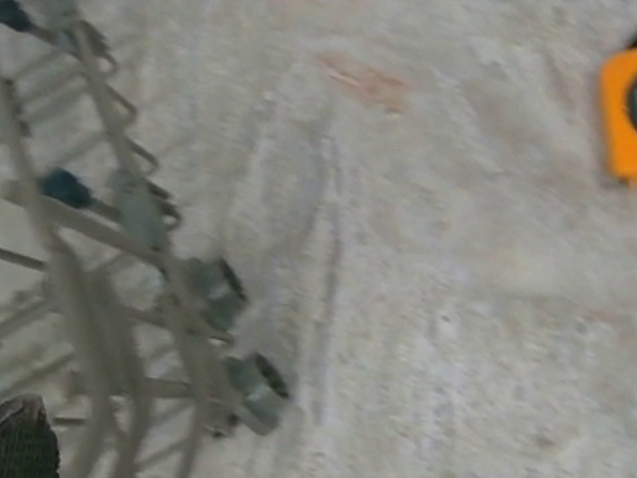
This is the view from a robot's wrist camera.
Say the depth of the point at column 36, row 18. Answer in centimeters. approximately 37.4 centimeters
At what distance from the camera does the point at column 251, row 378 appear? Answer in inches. approximately 11.3 inches
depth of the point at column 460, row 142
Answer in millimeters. approximately 323 millimeters
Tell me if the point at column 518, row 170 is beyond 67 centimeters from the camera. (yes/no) no
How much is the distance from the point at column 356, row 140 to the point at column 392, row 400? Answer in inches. approximately 4.8 inches
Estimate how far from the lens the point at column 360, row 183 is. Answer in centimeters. approximately 33.0 centimeters
